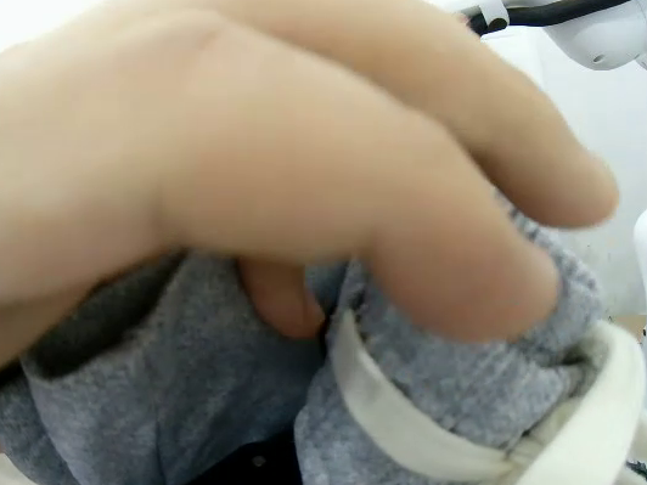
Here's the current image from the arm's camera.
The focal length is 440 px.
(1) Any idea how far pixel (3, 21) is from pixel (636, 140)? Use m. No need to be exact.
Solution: ~2.77 m
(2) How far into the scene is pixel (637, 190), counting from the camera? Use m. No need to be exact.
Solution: ~1.51 m
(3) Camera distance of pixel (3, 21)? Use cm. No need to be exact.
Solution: ~142 cm
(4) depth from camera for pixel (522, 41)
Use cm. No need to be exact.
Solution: ~138 cm
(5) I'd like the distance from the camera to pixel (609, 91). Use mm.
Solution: ~1376 mm
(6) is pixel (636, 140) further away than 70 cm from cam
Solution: yes
